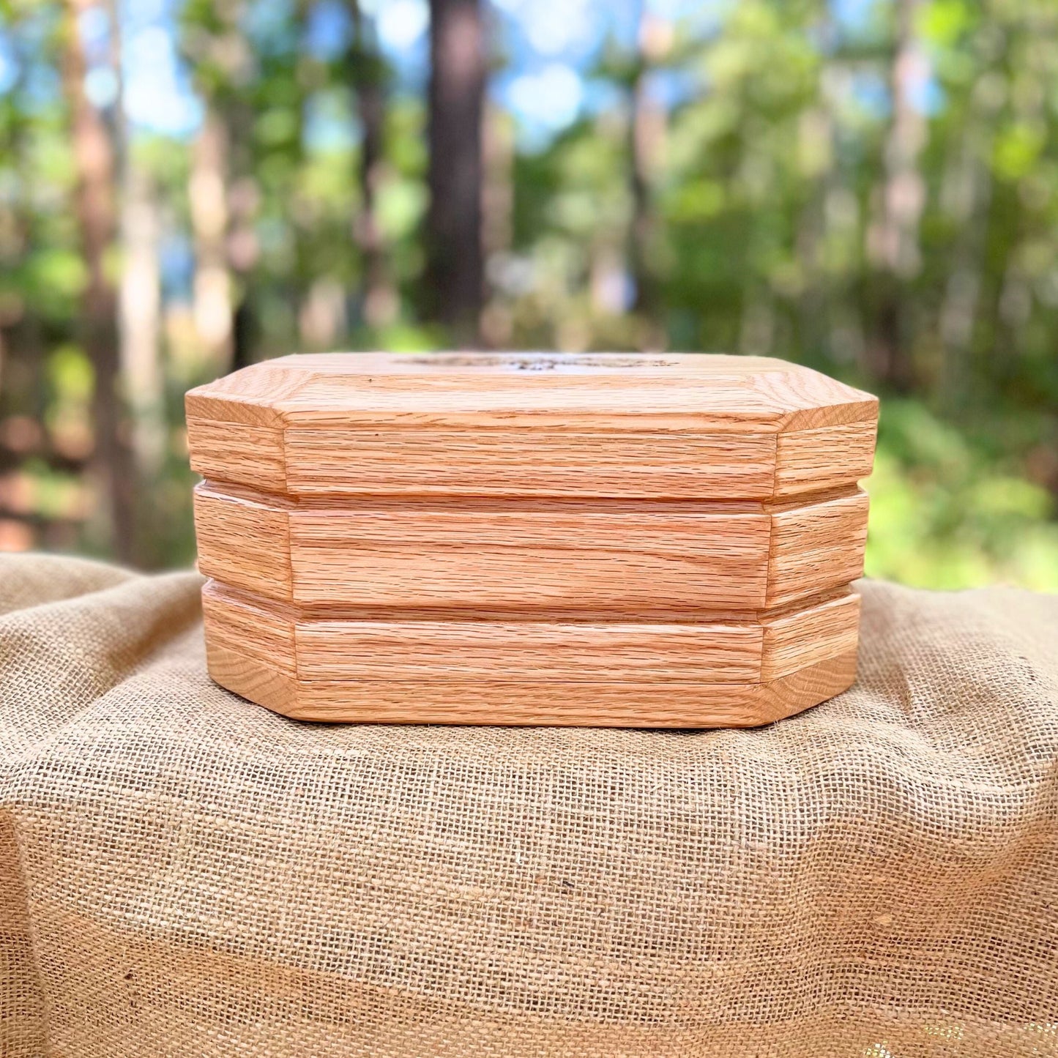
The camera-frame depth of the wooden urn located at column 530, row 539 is 58 cm.
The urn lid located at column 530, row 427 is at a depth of 56 cm.
